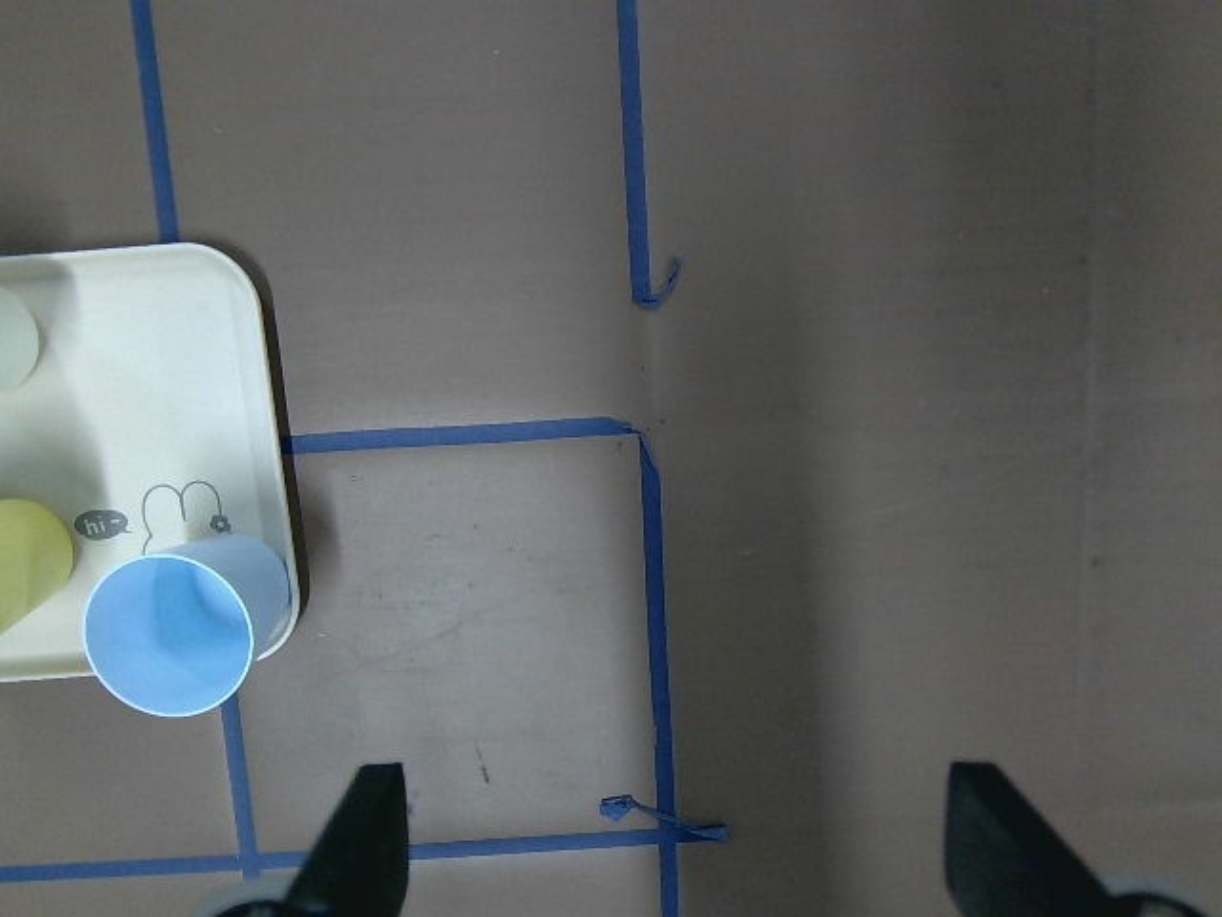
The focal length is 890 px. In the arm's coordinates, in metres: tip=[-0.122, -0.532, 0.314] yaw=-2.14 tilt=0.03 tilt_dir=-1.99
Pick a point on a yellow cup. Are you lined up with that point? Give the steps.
Yellow cup: pixel (35, 543)
Spot straight below the gripper: (627, 504)
Error right in the image ≈ -0.295 m
Error up in the image ≈ -0.005 m
Image right, in the arm's axes = (cos(yaw), sin(yaw)) = (cos(-2.14), sin(-2.14)) = (-0.539, -0.842)
Image up, in the arm's axes = (-sin(yaw), cos(yaw)) = (0.842, -0.539)
Move = error right × image right + error up × image up = -0.295 × (-0.539, -0.842) + (-0.005) × (0.842, -0.539) = (0.155, 0.251) m
New position = tip + move = (-0.122, -0.532) + (0.155, 0.251) = (0.033, -0.281) m
Distance to move = √(0.155² + 0.251²) = 0.295 m
Lined up (within 0.02 m)? 0.295 ≥ 0.02, so no
